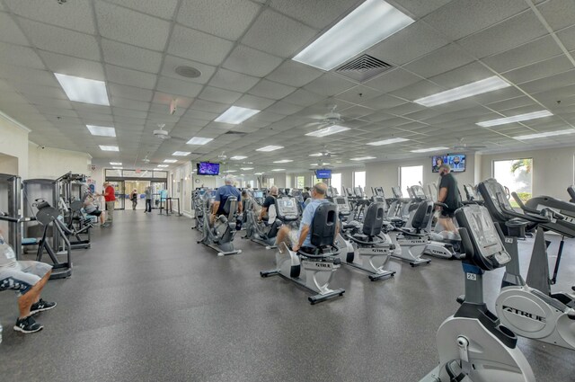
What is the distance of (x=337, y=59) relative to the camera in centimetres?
338

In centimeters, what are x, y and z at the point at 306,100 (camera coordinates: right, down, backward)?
(36, -168, -483)

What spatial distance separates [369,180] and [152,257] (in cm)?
1198

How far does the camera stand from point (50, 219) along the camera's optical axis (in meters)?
3.41

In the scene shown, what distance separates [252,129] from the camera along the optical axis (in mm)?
7062

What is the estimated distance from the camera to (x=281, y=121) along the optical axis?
6285 millimetres

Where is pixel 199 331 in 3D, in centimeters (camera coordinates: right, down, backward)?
(-83, 131, -245)

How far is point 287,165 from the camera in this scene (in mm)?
16250

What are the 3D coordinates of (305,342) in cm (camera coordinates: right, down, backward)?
(15, 131, -225)

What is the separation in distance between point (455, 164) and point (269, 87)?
923cm

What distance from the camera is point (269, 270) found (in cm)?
413

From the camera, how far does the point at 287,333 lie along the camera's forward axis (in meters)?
2.40

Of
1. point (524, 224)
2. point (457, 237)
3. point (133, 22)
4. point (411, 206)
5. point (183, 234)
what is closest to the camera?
point (524, 224)

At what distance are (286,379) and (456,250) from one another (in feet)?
15.9

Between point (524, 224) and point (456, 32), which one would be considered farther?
point (456, 32)

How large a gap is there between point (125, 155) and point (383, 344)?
12.7 meters

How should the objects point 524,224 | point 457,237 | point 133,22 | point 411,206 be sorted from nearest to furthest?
point 524,224
point 133,22
point 457,237
point 411,206

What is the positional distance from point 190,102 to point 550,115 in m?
7.47

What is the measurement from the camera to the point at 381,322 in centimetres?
262

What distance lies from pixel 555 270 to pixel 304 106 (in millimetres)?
4260

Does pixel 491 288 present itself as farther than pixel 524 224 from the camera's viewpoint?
Yes

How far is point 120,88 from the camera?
421cm

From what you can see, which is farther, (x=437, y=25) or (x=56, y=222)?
(x=56, y=222)
